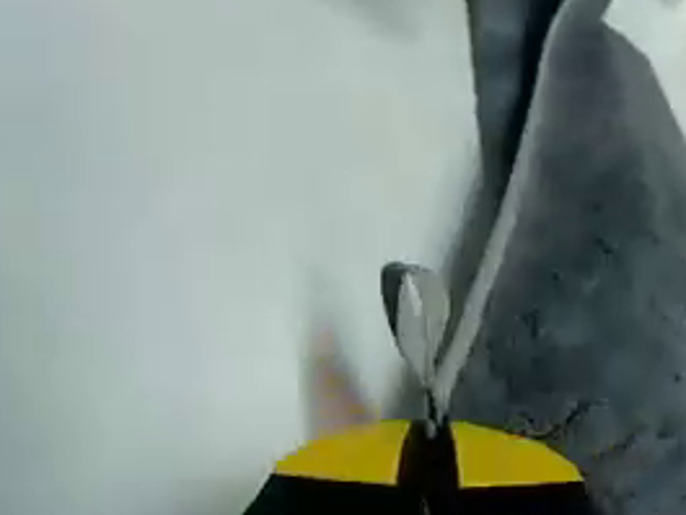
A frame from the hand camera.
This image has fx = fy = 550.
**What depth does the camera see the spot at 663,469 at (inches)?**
6

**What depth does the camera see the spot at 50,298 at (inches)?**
5

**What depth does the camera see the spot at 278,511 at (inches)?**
3

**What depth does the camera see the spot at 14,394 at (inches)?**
4

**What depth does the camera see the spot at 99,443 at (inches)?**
4

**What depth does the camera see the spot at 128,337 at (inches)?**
5

